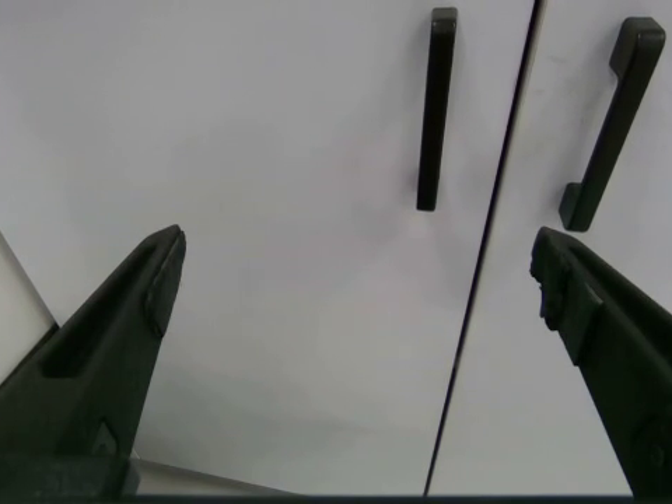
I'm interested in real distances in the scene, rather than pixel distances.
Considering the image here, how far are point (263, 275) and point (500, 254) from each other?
173 millimetres

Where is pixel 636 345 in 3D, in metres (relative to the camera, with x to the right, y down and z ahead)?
(0.054, 0.017, 0.083)

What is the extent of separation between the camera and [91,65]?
0.883ft

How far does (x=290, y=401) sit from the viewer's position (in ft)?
1.487

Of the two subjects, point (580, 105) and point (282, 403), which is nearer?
point (580, 105)

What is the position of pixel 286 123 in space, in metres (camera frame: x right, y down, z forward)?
(-0.029, -0.075, 0.268)

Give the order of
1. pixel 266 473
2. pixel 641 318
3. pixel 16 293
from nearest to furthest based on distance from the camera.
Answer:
pixel 641 318 < pixel 16 293 < pixel 266 473

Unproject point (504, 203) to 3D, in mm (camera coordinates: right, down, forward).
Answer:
(96, -27, 260)

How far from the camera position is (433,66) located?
8.13 inches

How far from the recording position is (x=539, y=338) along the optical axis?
0.314 m

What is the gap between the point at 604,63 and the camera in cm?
20.7

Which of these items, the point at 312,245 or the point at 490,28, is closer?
the point at 490,28

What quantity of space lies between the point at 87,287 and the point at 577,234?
404mm

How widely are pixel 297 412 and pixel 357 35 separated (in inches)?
14.25

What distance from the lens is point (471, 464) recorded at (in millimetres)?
428

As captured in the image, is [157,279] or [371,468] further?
[371,468]

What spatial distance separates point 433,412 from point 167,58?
34.2cm

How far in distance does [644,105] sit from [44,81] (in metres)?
0.338

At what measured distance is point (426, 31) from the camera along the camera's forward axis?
21.7 cm

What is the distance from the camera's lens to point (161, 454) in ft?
2.117

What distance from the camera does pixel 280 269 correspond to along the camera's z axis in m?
0.343

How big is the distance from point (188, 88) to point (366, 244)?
0.479 ft

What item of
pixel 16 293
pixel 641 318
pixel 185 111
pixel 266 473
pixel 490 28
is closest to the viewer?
pixel 641 318
